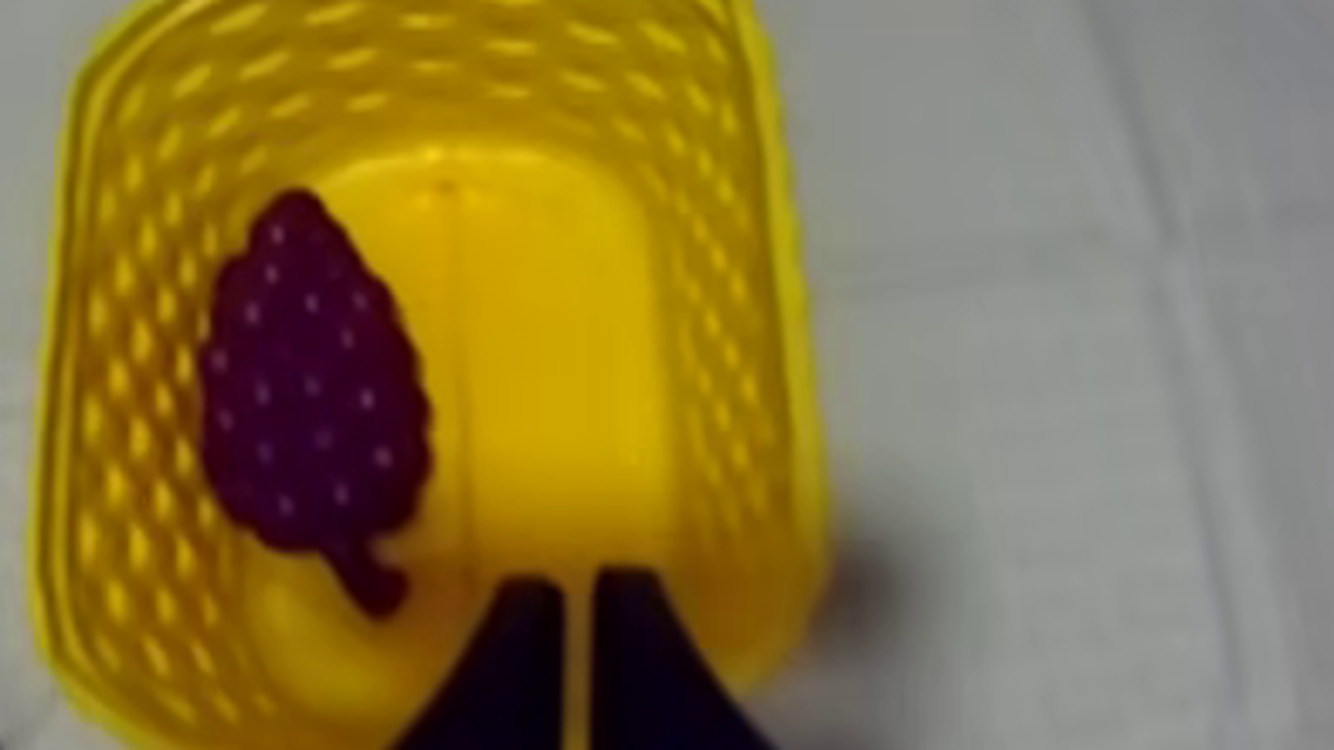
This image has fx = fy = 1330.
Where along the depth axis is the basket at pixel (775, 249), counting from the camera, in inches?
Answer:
11.8in
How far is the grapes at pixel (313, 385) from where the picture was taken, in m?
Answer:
0.342m
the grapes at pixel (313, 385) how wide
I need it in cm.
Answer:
6.2cm
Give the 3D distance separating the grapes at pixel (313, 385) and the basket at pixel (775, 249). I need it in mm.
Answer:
128mm
